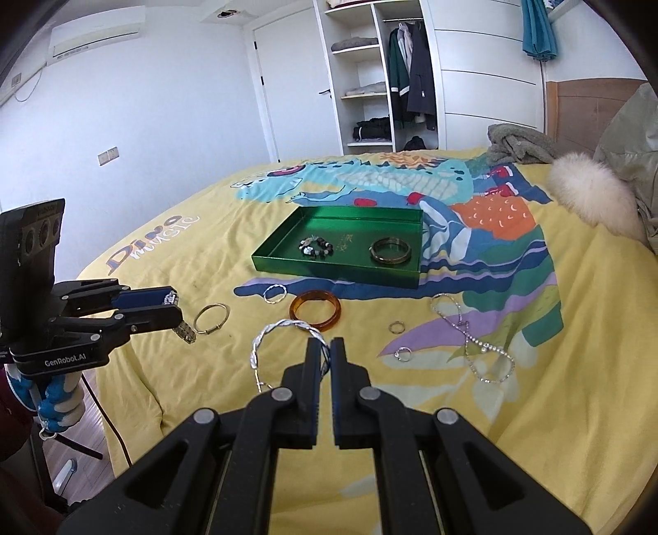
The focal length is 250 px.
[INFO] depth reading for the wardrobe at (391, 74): 1.251 meters.
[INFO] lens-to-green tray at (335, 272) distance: 0.410 meters.
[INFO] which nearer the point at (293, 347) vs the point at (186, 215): The point at (293, 347).
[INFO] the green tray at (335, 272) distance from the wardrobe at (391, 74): 1.649 meters.
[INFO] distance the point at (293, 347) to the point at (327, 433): 0.132 meters.
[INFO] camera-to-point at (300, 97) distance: 2.046 meters.
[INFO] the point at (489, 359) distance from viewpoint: 0.235 meters.
